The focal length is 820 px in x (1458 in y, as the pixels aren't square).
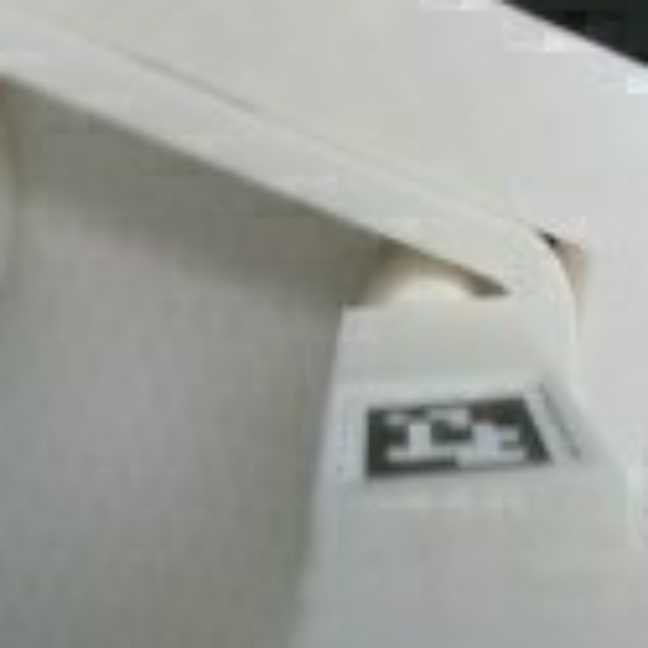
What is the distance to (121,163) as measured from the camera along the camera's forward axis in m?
0.18

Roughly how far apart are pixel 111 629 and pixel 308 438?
5.1 centimetres

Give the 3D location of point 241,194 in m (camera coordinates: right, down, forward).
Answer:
(-0.017, -0.015, 0.177)

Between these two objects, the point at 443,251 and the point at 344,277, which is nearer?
the point at 443,251

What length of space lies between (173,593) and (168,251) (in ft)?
0.14

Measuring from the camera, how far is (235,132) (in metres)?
0.15

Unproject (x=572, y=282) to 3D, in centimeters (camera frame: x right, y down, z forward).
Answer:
(4.6, -0.5, 14.9)

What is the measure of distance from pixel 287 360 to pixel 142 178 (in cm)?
3.6

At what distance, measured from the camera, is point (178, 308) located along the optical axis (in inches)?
7.12

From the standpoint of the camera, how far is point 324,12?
147 millimetres

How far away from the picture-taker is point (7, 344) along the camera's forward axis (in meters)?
0.18

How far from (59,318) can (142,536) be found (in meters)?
0.03

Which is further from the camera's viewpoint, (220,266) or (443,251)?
(220,266)

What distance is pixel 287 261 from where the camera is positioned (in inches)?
7.02

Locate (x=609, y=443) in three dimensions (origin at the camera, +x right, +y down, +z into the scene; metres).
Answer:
(0.055, 0.013, 0.152)

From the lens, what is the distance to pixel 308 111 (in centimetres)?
14.9

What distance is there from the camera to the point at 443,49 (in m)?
0.15

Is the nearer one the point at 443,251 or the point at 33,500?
the point at 443,251

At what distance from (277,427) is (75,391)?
4.3 cm

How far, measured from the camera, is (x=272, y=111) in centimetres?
14.9

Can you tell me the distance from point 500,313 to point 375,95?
3.2 cm
